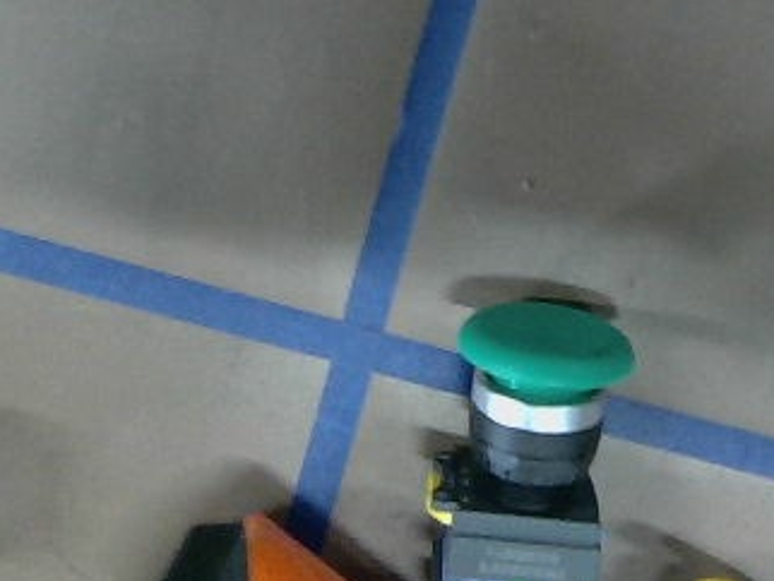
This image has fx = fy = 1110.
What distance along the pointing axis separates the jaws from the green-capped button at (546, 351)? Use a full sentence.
Along the gripper's pointing direction, the green-capped button at (546, 351) lies ahead of the fingertips by 7.2 centimeters.
